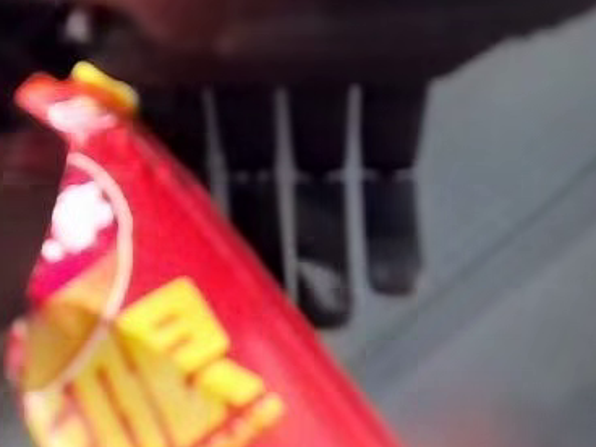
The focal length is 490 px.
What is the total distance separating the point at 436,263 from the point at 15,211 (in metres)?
0.401

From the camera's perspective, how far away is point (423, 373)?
46.3cm

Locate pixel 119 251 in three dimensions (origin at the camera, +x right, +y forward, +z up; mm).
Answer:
(-31, 88, -5)

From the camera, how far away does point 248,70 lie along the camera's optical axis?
0.071 m

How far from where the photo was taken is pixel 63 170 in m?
0.073

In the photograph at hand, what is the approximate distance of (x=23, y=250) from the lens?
7.3cm

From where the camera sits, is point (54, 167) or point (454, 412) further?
point (454, 412)

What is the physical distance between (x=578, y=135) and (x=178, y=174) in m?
0.362

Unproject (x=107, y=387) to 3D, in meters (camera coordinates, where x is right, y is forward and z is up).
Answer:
(-0.030, 0.080, -0.025)

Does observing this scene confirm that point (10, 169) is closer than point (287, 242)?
Yes

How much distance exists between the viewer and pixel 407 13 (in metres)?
0.063

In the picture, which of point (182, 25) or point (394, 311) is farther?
point (394, 311)

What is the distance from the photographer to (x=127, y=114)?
0.314 feet

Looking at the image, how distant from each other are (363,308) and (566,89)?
10.20 inches

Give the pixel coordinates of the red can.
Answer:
[185, 386]

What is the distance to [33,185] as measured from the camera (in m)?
0.069

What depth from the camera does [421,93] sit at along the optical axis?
93 mm

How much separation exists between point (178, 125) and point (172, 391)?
0.162 feet
